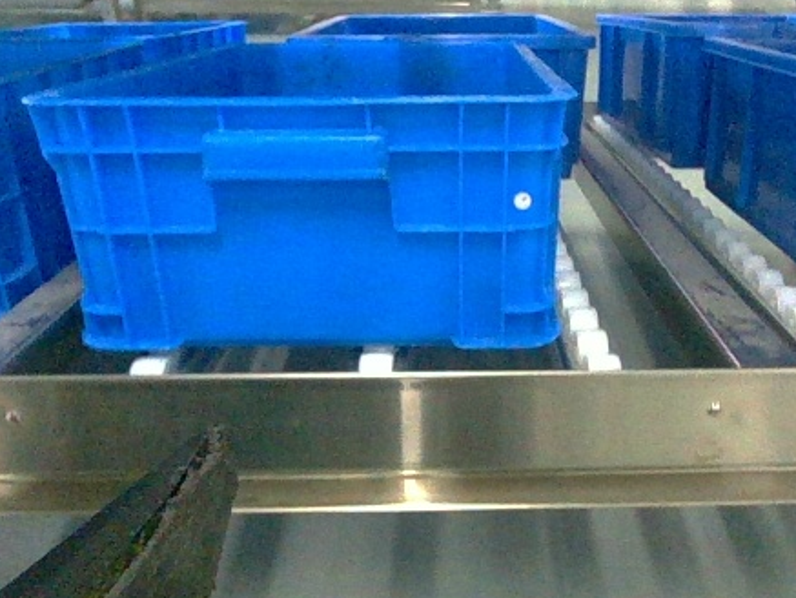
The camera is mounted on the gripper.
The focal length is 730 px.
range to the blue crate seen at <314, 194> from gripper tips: 35.2 cm
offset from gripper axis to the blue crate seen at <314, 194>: left: 9.9 cm and down: 9.7 cm
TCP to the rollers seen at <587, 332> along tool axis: 35.5 cm
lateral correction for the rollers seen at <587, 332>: right
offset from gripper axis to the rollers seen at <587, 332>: right: 7.6 cm and down: 21.4 cm
